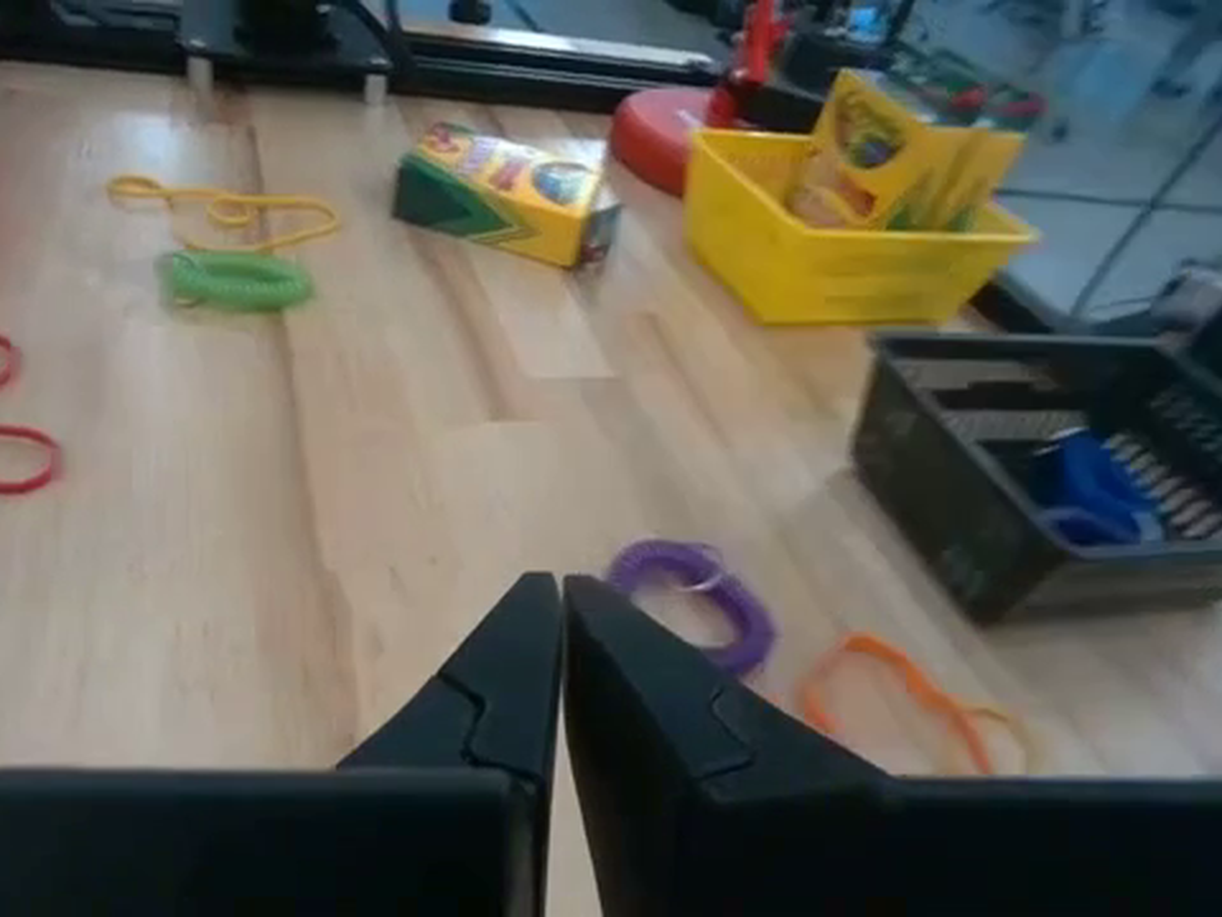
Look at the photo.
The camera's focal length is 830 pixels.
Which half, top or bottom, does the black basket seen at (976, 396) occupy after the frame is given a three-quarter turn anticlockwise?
bottom
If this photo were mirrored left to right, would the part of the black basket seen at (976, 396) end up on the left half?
yes
